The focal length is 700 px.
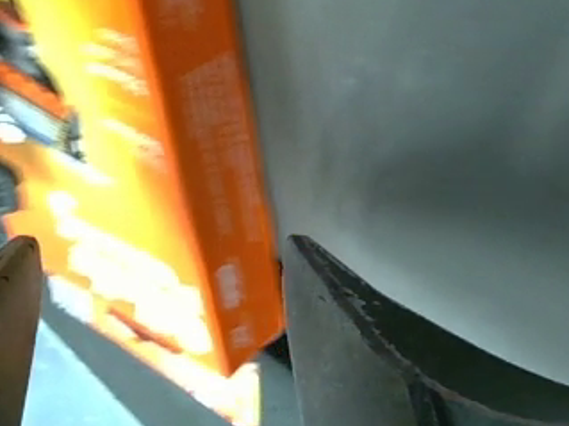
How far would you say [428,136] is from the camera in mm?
132

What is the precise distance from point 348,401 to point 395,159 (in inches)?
2.21

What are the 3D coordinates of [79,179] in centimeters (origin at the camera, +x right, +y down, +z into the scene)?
(-5.4, -0.9, 18.0)

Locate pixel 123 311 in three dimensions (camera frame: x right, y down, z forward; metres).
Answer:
(-0.048, 0.029, 0.206)

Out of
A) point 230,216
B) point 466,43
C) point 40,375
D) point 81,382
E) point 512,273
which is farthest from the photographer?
point 40,375

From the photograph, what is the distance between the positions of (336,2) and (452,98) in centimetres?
2.7

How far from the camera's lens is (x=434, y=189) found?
0.138 m

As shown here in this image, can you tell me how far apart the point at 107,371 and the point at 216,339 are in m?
0.147

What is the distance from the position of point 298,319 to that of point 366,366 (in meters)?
0.043

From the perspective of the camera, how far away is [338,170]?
15.2cm

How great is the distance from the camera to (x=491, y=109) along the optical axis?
0.394 feet

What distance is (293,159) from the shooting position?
6.27 inches

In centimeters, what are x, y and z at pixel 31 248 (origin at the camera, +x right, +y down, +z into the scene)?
(-4.9, 0.7, 13.1)

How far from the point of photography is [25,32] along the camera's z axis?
15.8cm

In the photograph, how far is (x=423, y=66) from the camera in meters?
0.123

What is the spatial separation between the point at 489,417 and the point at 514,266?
0.078 metres

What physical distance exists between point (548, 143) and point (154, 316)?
0.115 metres

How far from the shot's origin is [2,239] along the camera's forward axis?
12.47 inches

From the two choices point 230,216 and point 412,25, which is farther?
point 230,216

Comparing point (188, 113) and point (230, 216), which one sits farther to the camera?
point (230, 216)

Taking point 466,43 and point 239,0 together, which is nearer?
point 466,43

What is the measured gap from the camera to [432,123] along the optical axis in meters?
0.129

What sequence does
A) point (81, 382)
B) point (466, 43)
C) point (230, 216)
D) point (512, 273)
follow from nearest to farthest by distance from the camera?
point (466, 43), point (512, 273), point (230, 216), point (81, 382)
